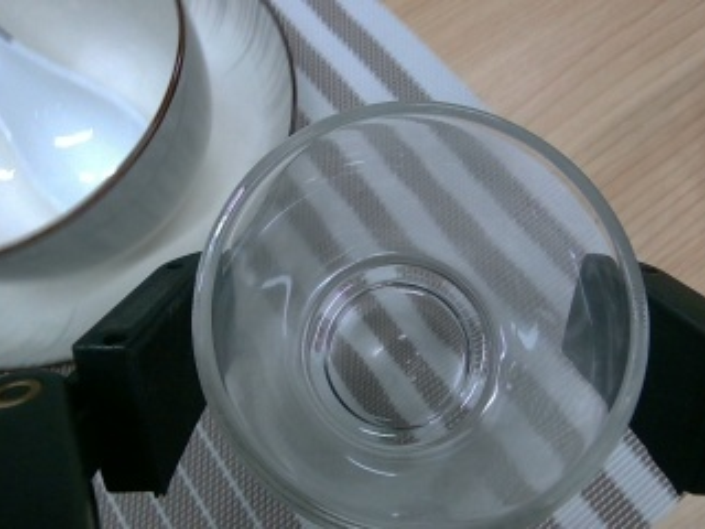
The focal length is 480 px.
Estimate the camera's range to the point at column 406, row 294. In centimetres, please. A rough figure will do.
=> 16 cm.
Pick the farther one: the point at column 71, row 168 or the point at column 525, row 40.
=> The point at column 525, row 40.
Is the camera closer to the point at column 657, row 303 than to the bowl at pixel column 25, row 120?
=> Yep.
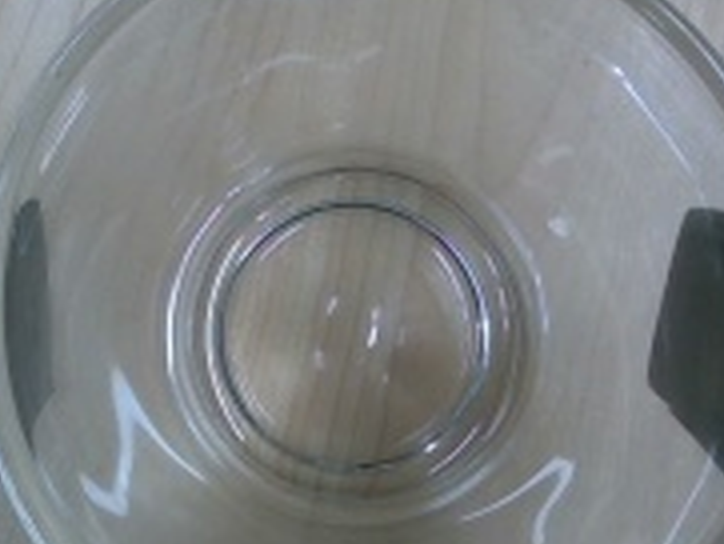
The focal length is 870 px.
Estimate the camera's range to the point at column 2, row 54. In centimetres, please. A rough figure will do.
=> 16 cm.
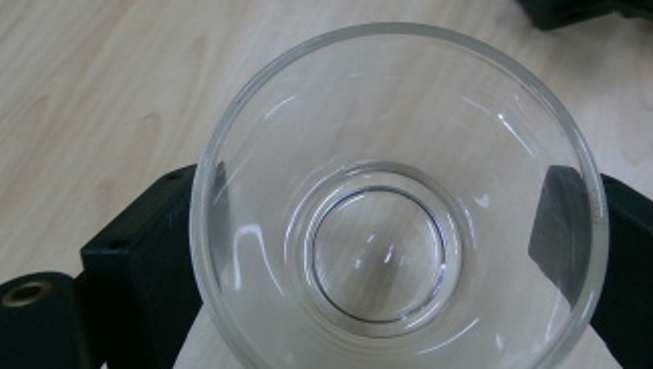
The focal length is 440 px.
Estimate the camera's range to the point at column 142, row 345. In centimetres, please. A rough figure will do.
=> 7 cm.
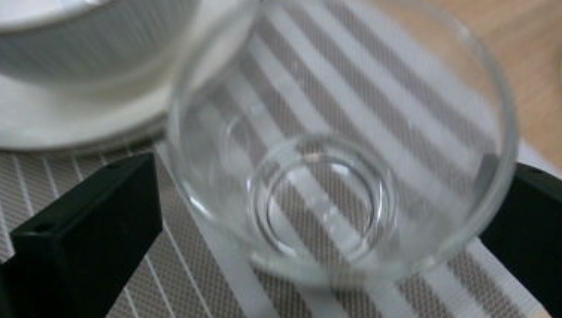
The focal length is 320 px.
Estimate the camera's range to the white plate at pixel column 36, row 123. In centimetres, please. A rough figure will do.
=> 16 cm.
